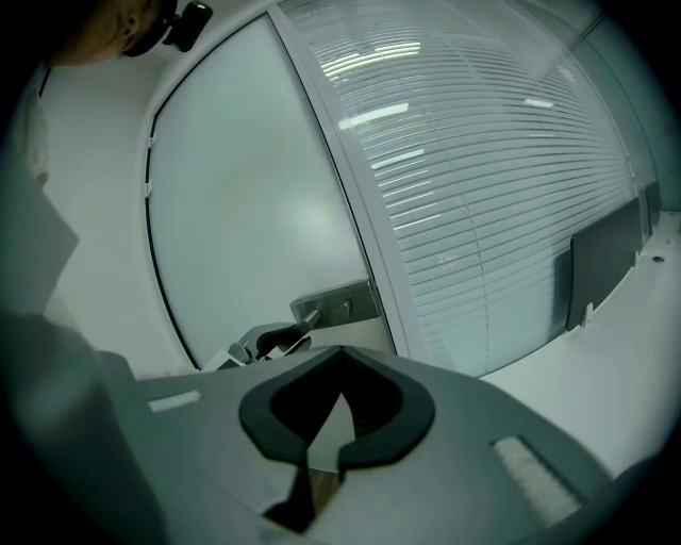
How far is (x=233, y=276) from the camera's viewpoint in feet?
1.221

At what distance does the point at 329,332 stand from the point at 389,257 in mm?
209

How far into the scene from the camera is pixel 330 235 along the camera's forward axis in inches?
11.90

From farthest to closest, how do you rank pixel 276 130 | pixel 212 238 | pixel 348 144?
1. pixel 212 238
2. pixel 276 130
3. pixel 348 144

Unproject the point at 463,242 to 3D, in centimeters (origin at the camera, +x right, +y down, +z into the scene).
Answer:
(21.9, -5.0, 24.7)

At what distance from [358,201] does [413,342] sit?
0.893 ft

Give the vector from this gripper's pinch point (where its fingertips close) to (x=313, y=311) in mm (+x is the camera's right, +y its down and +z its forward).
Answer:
(-48, 27, 196)

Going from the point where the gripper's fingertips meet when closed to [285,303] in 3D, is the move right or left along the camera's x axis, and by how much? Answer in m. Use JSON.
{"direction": "left", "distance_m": 0.120}

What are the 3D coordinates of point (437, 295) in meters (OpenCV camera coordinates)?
(0.178, 0.047, 0.270)

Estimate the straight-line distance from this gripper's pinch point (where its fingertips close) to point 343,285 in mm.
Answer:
198

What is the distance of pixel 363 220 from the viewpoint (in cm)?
25.9

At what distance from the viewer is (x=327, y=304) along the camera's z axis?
0.302 metres

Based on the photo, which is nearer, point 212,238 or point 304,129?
point 304,129

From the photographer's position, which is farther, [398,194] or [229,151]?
[229,151]

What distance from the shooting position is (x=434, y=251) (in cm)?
25.9

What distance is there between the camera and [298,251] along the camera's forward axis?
32.2 cm

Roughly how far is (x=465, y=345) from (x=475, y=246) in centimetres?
20.5

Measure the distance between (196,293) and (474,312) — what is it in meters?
0.762

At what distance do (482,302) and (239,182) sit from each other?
1.964 ft

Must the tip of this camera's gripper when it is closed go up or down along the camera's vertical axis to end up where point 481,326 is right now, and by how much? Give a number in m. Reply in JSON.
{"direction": "down", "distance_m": 0.062}

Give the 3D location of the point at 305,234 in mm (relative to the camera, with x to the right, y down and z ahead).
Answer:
(-72, -71, 313)

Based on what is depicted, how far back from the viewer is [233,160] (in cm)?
32.0

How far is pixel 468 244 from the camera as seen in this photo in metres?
0.245

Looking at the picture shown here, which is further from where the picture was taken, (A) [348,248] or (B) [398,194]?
(A) [348,248]

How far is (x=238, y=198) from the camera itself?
33.3 centimetres

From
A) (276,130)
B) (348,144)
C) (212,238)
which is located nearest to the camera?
(348,144)

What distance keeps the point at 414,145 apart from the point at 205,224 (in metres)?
0.544
